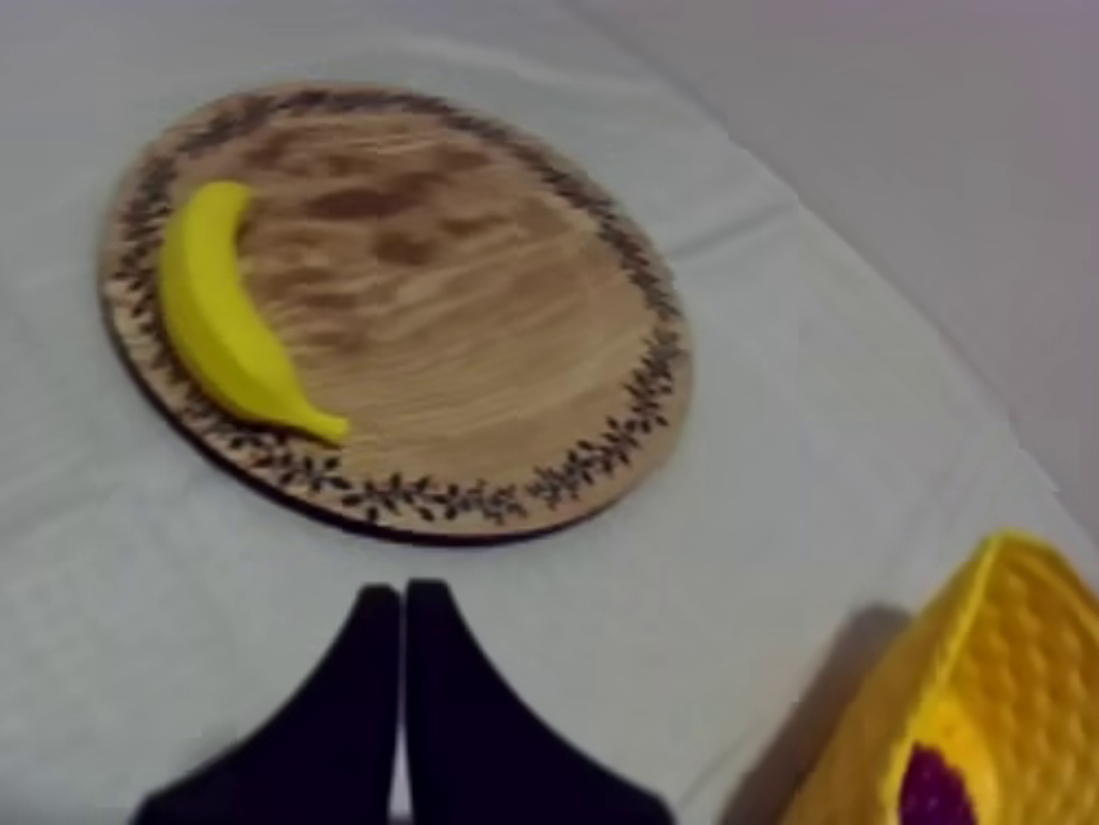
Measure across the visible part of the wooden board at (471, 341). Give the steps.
True size ~ 29.4 cm
Endpoints: (114, 207), (681, 420)
Apparent size = sqrt((681 - 114)**2 + (420 - 207)**2) = 606 px
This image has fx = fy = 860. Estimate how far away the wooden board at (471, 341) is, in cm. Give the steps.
Distance = focal length * true size / apparent size = 860 * 29.4 / 606 = 41.7 cm
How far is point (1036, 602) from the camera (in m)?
0.330
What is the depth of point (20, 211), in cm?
36.9
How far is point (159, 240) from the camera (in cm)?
37.8
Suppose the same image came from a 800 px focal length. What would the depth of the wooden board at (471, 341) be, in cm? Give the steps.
Distance = focal length * true size / apparent size = 800 * 29.4 / 606 = 38.8 cm
